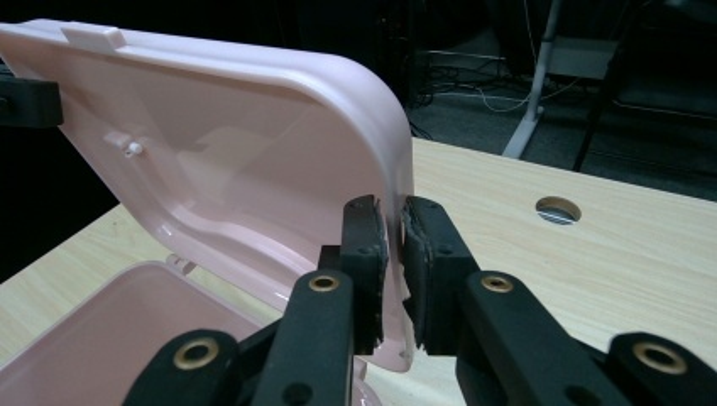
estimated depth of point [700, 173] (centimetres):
133.6
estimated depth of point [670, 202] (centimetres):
43.0
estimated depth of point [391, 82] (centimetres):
190.3
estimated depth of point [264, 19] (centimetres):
161.5
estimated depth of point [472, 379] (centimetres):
6.8
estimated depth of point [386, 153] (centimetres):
9.1
